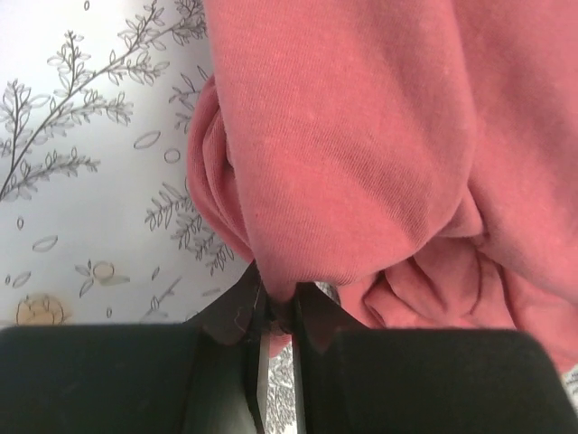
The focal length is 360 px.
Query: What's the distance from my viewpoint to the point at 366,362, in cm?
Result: Approximately 3.3 cm.
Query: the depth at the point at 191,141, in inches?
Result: It's about 5.1 in away.
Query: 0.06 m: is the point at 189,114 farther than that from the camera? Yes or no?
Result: yes
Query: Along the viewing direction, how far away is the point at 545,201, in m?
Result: Maybe 0.111 m.
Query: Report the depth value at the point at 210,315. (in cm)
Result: 8.4 cm from the camera.
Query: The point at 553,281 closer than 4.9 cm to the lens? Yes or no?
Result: no
